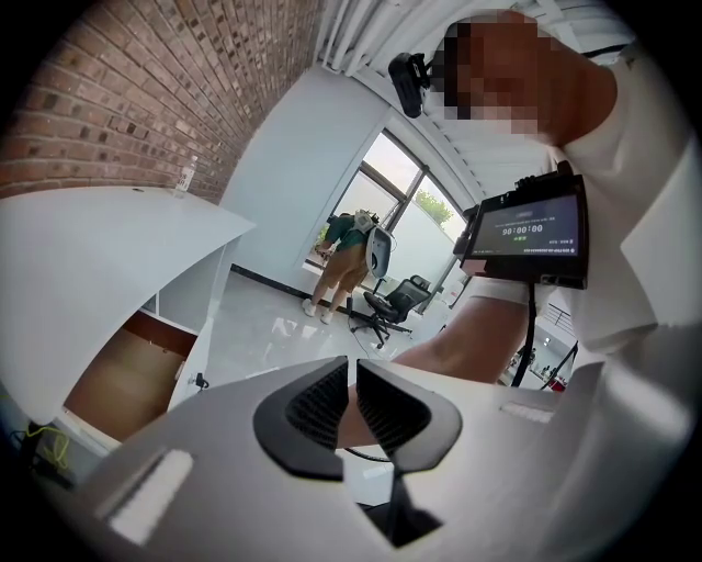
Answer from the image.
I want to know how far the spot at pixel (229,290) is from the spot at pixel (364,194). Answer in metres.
2.12
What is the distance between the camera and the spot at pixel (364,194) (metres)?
2.27
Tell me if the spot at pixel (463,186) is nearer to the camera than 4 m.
yes
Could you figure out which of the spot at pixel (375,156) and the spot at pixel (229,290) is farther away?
spot at pixel (375,156)
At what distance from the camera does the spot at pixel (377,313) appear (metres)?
2.12
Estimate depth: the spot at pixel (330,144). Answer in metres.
1.63
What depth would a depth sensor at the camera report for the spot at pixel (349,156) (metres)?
1.75
